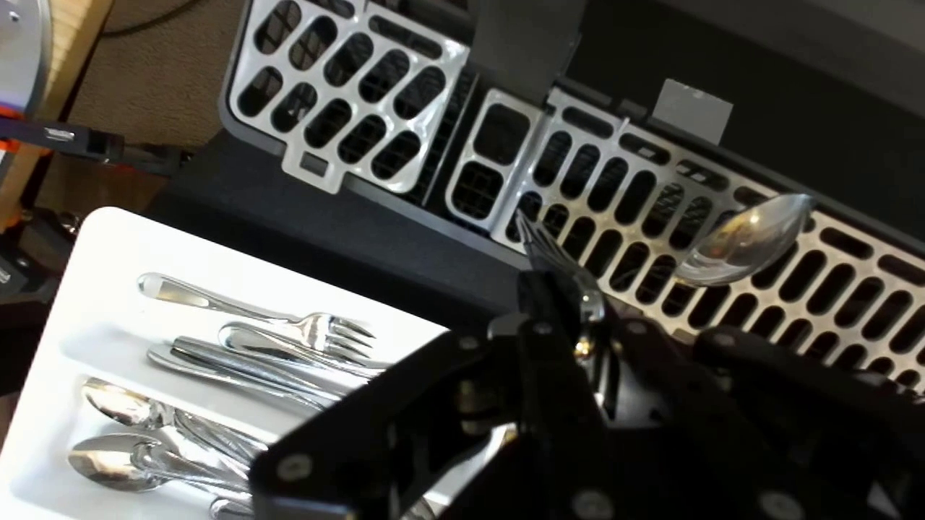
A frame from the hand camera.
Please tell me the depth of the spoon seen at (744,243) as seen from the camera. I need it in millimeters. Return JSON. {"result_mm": 171}
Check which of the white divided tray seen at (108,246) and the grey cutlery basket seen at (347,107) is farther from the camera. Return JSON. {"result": "white divided tray"}
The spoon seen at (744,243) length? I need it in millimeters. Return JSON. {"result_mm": 54}
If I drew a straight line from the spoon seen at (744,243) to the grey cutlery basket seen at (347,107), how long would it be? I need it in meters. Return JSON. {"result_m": 0.160}
